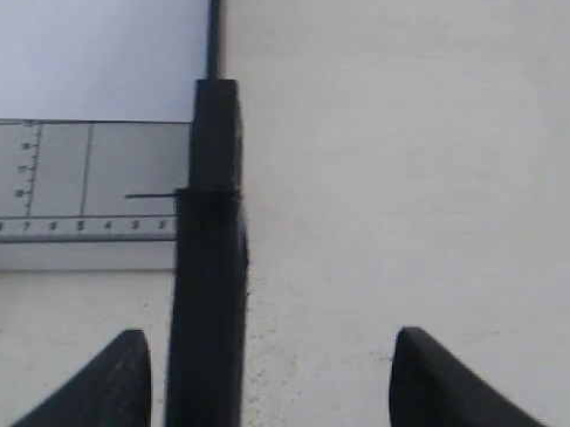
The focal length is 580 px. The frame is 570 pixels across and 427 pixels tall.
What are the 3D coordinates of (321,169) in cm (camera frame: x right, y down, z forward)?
(1.6, -2.0, 26.0)

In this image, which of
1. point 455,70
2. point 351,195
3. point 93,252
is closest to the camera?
point 93,252

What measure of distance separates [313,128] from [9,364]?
0.164 metres

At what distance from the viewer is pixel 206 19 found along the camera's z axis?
0.235m

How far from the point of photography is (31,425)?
0.079 metres

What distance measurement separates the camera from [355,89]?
275mm

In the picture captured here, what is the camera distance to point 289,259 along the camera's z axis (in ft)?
0.804

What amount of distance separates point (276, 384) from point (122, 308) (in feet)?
0.234

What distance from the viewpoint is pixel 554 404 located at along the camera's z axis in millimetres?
220

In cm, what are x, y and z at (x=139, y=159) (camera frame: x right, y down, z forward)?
(-5.6, -2.1, 22.1)

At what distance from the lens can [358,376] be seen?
0.226 meters

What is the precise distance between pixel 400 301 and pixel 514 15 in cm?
15.5

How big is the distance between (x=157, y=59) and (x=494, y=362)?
18.0cm

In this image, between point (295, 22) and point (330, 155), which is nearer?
point (330, 155)

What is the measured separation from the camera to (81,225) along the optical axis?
0.213m

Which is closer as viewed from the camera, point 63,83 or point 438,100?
point 63,83

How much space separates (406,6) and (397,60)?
33 millimetres

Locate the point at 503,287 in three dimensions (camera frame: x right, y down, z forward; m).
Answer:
(0.089, 0.030, 0.238)

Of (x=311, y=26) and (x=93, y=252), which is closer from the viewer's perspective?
(x=93, y=252)

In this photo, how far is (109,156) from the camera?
22.2 centimetres

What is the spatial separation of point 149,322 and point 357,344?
0.085 m

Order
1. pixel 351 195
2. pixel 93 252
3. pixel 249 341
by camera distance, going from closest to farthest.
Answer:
pixel 93 252, pixel 249 341, pixel 351 195

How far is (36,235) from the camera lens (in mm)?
212
